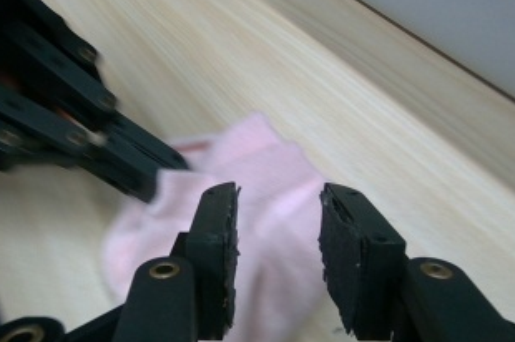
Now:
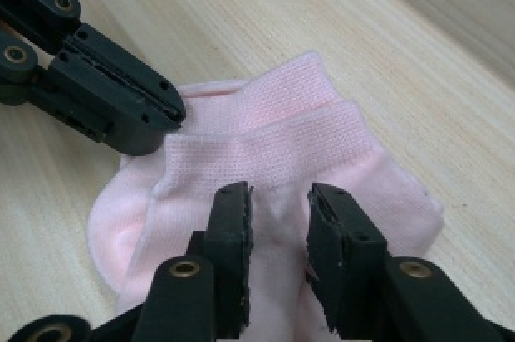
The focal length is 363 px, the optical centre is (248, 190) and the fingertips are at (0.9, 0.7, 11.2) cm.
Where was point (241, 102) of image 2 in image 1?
[219, 150]
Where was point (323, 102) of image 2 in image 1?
[272, 143]
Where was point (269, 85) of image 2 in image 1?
[239, 137]
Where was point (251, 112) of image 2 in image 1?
[223, 154]
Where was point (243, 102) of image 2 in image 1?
[220, 150]
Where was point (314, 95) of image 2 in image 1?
[265, 139]
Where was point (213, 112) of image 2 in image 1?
[199, 157]
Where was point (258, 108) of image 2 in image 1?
[227, 151]
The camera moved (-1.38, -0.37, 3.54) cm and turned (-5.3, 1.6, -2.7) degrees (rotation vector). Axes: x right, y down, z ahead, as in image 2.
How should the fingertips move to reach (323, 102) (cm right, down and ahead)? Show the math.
In image 1: (272, 143)
Lens distortion: small
Corrected for the turn = (272, 143) rotated by (5.3, -1.6, 2.7) degrees = (265, 109)
Disparity in x = 265 − 323 = -58 px
Pixels from centre = 265 − 248 = 17 px
Depth = (focal length × move right − pixels from centre × move ahead) ÷ disparity = (363 × (-1.38) − 17 × 3.54) ÷ (-58) = (-500.94 − 60.18) ÷ (-58) = -561.12 ÷ (-58) = 9.7 cm
Right of the camera = (x − centre x) × depth ÷ focal length = (323 − 248) × 9.7 ÷ 363 = 2.0 cm
Down from the camera = (y − centre y) × depth ÷ focal length = (102 − 190) × 9.7 ÷ 363 = -2.4 cm
Offset = (right, down, depth) − fingertips = (2.0, -2.4, 9.7) − (0.9, 0.7, 11.2) = (1.1, -3.1, -1.5) cm
Between the fingers? no
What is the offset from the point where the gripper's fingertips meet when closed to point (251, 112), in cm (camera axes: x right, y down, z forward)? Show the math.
In image 1: (223, 154)
Lens distortion: small
Corrected for the turn = (223, 154) rotated by (5.3, -1.6, 2.7) degrees = (215, 118)
Disparity in x = 215 − 251 = -36 px
Pixels from centre = 215 − 248 = -33 px
Depth = (focal length × move right − pixels from centre × move ahead) ÷ disparity = (363 × (-1.38) − (-33) × 3.54) ÷ (-36) = (-500.94 − (-116.82)) ÷ (-36) = -384.12 ÷ (-36) = 10.7 cm
Right of the camera = (x − centre x) × depth ÷ focal length = (251 − 248) × 10.7 ÷ 363 = 0.1 cm
Down from the camera = (y − centre y) × depth ÷ focal length = (112 − 190) × 10.7 ÷ 363 = -2.3 cm
Offset = (right, down, depth) − fingertips = (0.1, -2.3, 10.7) − (0.9, 0.7, 11.2) = (-0.8, -3.0, -0.5) cm
Between the fingers? no
